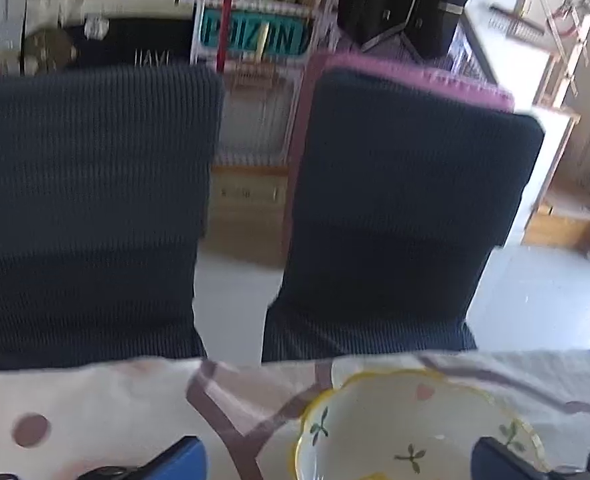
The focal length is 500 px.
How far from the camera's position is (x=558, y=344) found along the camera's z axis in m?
1.687

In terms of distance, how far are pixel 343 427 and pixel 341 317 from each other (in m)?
0.676

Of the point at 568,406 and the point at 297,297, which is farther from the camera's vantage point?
the point at 297,297

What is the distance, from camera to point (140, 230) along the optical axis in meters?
0.682

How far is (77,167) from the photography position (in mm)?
603

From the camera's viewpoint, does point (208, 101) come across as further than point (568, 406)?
Yes

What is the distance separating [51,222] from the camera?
24.67 inches

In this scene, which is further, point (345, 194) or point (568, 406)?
point (345, 194)

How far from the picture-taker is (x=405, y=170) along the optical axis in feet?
2.552

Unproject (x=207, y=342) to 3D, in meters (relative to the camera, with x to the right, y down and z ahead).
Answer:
(-0.253, 0.288, 1.397)

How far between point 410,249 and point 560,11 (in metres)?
1.554

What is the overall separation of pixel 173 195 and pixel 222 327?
2.798 ft

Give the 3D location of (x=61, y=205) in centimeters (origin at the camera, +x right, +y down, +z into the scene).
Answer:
(-31.2, -5.6, 62.1)

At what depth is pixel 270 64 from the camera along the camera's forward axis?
65.84 inches

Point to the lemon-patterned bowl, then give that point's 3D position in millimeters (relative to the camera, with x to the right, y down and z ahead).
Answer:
[408,476], at (66, 138, 265)

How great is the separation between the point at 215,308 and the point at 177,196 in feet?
2.951

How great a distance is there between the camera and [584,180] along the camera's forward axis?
8.763 ft

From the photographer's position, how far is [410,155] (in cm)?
76.4
